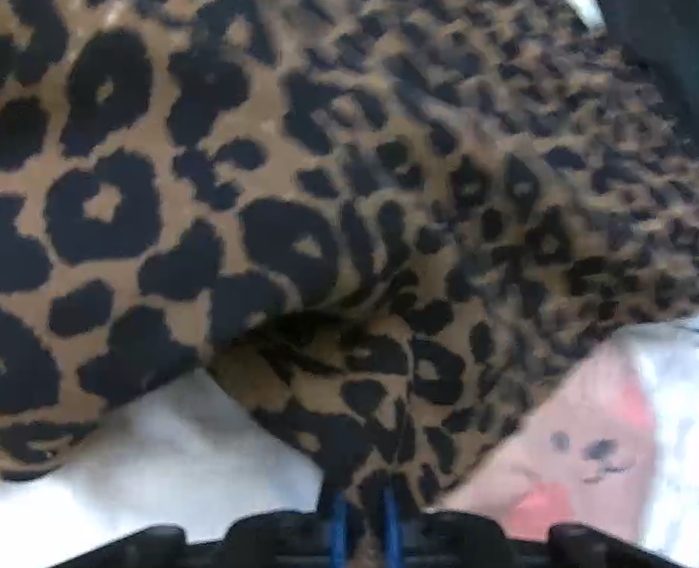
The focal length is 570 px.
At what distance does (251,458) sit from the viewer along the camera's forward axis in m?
0.167

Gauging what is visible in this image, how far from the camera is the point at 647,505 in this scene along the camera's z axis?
0.961 ft

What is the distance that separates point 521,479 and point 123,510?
16.8 cm

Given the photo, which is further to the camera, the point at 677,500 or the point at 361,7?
the point at 677,500

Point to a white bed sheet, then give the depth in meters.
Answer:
(182, 466), 0.153 meters

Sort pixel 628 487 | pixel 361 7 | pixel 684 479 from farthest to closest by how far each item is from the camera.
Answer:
pixel 684 479
pixel 628 487
pixel 361 7

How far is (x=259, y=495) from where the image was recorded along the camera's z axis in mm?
164

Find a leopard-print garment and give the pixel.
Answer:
(182, 138)

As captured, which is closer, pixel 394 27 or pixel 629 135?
pixel 394 27

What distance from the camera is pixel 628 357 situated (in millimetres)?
302

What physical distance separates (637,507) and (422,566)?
263mm

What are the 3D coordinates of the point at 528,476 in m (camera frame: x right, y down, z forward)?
(0.079, 0.084, 0.233)

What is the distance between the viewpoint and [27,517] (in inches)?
4.85

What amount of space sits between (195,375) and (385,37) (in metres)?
0.144

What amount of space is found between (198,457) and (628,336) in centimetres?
26.0

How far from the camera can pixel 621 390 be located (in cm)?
28.8

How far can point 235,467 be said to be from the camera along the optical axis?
163mm

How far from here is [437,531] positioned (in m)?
0.093

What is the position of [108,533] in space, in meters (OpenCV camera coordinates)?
(-0.066, 0.065, 0.134)
